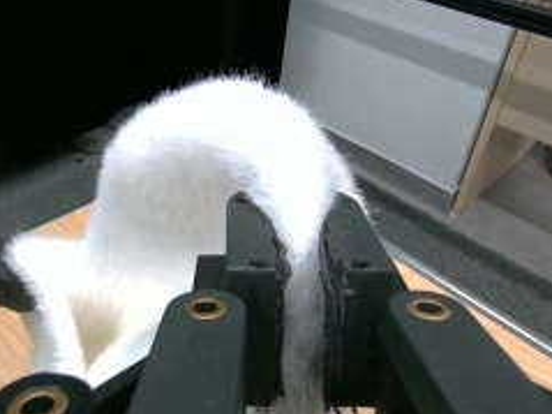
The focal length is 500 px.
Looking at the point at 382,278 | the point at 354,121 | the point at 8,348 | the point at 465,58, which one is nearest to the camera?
the point at 382,278

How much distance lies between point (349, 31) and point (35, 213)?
109.9 cm

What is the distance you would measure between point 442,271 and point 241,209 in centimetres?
136.7

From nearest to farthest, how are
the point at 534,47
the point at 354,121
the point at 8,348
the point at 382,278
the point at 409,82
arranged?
the point at 382,278, the point at 8,348, the point at 534,47, the point at 409,82, the point at 354,121

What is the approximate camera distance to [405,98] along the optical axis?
1.506 m

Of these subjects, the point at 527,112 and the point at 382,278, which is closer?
the point at 382,278

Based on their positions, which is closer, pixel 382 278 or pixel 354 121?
pixel 382 278

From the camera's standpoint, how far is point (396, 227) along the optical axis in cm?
150.2

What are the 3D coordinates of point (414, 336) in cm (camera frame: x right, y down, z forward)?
(1.7, 1.6, 6.4)

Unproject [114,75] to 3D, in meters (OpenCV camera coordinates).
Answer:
(-0.506, -0.412, 1.532)

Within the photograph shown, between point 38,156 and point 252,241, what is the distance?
71.58 inches

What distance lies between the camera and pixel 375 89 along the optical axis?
1563 mm

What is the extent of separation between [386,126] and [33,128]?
1.077 meters

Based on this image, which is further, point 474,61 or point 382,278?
point 474,61

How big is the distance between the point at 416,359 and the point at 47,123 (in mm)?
1590

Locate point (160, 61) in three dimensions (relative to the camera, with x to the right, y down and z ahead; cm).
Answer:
(-38.2, -48.1, 162.6)

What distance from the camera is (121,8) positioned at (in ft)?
4.644

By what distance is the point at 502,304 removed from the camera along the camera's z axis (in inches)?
51.65

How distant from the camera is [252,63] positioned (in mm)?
1512

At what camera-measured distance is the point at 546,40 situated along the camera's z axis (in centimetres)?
120.6

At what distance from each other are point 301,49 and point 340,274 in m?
1.697

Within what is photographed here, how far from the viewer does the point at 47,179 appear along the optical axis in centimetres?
160.6

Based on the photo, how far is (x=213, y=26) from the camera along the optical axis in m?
1.445
